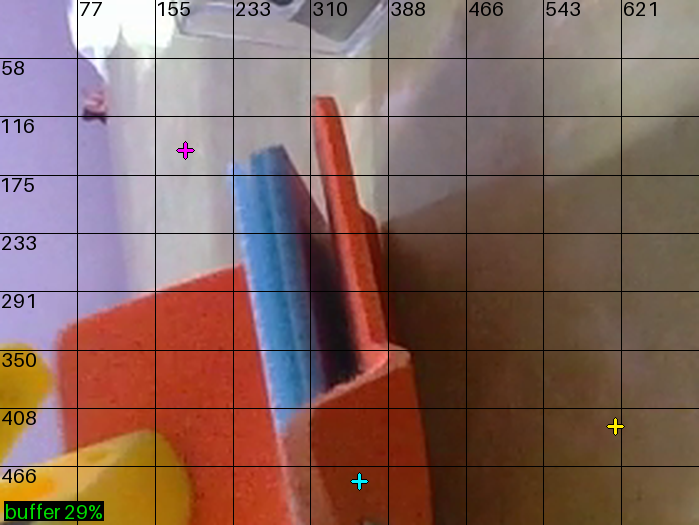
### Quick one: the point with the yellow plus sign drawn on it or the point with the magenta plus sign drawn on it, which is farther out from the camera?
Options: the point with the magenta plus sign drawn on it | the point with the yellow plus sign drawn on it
the point with the magenta plus sign drawn on it

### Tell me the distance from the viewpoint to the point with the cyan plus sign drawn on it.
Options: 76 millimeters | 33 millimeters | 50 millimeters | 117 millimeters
76 millimeters

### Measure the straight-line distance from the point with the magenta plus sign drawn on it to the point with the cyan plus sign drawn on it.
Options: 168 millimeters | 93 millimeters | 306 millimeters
306 millimeters

